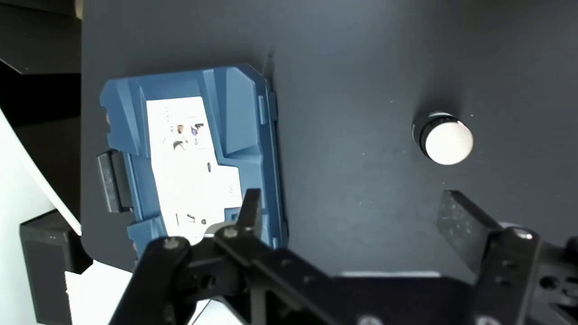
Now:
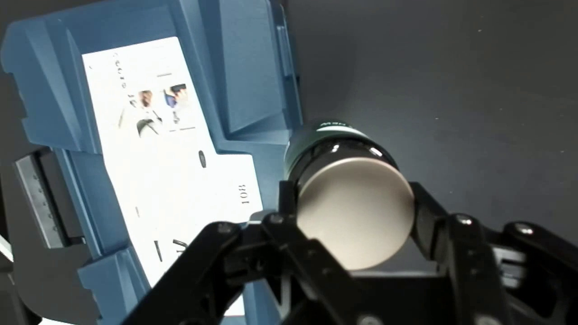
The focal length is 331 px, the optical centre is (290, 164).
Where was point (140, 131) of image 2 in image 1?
[174, 147]
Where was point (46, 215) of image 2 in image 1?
[111, 191]
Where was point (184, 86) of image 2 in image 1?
[202, 125]
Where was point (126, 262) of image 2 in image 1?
[157, 225]
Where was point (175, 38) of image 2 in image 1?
[200, 97]
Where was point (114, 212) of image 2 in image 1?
[154, 194]
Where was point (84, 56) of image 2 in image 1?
[147, 101]
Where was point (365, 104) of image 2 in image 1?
[317, 141]
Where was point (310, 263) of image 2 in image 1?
on the gripper
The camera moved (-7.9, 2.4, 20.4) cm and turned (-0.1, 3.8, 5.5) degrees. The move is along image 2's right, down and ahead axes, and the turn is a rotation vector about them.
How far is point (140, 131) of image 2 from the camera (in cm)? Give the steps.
Match in image 1: (174, 147)
Lens distortion: small
Without the rotation = (174, 147) rotated by (0.1, -3.8, -5.5) degrees = (148, 159)
Disparity in y = 159 - 131 = 28 px
Pixels from centre = 159 - 164 = -5 px
Depth = (focal length * move down - pixels from centre * move ahead) / disparity = (331 * 2.4 - (-5) * 20.4) / 28 = (794.4 - (-102)) / 28 = 896.4 / 28 = 32.0 cm
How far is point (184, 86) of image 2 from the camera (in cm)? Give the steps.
Match in image 1: (202, 125)
Lens distortion: small
Without the rotation = (202, 125) rotated by (0.1, -3.8, -5.5) degrees = (175, 133)
Disparity in y = 133 - 86 = 47 px
Pixels from centre = 133 - 164 = -31 px
Depth = (focal length * move down - pixels from centre * move ahead) / disparity = (331 * 2.4 - (-31) * 20.4) / 47 = (794.4 - (-632.4)) / 47 = 1426.8 / 47 = 30.4 cm
